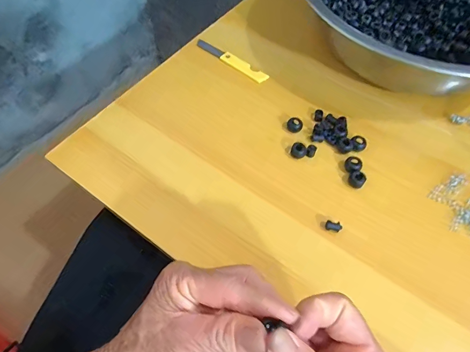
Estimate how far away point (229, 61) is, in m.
0.436
